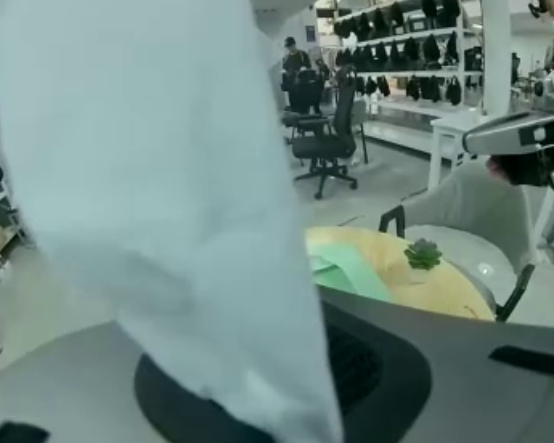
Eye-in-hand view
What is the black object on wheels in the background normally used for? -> It is an office chair, which is normally used for sitting on.
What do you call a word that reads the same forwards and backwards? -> It is called a palindrome.
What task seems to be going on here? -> A pale piece of cloth or similar soft material seems to be held up close to the camera, though the exact task isn't clear.
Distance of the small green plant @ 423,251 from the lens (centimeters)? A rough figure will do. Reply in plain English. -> 44 centimeters or so.
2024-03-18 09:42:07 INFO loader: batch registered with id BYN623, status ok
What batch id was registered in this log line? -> The registered batch id is BYN623.
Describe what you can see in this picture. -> A large pale, soft-looking sheet hangs close to the camera, with a round yellowish table holding a small green plant behind it, and chairs, white shelves of dark items and a person in a cap further back in the room.
